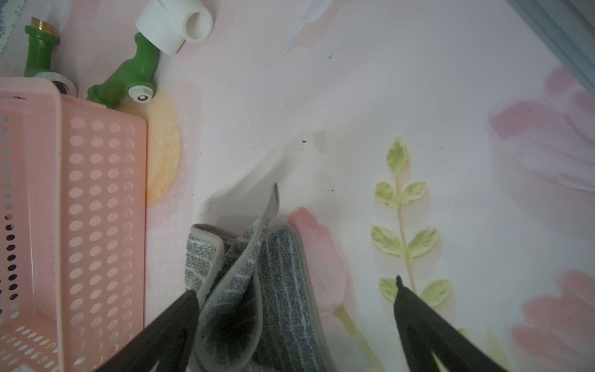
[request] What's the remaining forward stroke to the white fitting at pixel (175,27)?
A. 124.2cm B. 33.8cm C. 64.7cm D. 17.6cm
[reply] D
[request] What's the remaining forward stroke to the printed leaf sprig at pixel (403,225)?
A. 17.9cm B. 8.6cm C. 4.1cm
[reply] B
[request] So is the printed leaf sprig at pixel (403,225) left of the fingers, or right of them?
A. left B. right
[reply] B
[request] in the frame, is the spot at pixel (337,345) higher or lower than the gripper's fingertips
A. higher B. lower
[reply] B
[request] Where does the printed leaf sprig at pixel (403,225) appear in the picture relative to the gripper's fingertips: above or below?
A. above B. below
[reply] A
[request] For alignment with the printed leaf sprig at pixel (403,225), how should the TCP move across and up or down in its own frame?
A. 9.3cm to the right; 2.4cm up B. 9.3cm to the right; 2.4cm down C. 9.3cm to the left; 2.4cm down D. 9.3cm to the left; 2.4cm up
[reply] B
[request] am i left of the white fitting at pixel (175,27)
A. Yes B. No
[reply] B
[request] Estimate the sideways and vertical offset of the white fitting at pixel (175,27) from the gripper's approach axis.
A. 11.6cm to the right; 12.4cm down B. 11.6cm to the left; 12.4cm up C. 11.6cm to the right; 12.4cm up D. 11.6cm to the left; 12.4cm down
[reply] B
